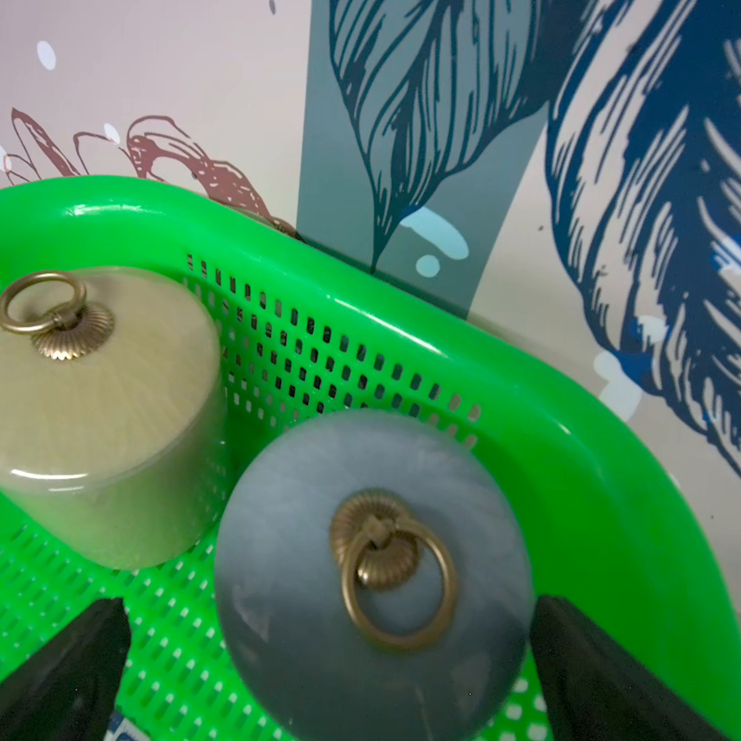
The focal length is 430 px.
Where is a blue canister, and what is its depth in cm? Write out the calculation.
Position in the image: (372, 565)
Opposite edges: (215, 584), (531, 584)
Apparent size = 531 − 215 = 316 px
Actual size ≈ 7.6 cm
Distance = focal length × actual size / apparent size = 430 × 7.6 / 316 = 10.3 cm
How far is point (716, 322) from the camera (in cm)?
15.4
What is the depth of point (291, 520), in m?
0.106
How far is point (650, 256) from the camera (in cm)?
14.9
